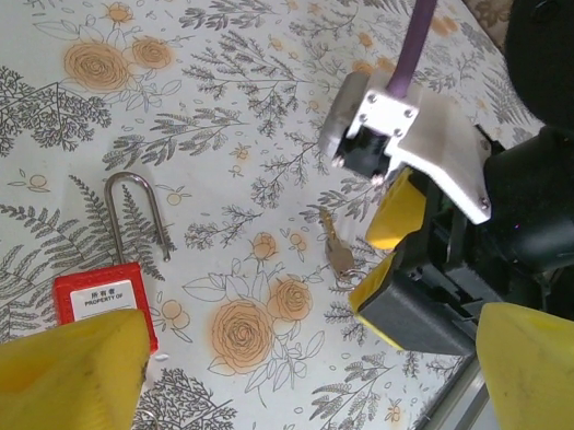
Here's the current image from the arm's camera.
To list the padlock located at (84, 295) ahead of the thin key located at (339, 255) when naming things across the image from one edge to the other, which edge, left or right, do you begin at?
left
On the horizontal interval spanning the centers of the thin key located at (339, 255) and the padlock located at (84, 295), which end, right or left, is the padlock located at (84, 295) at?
left
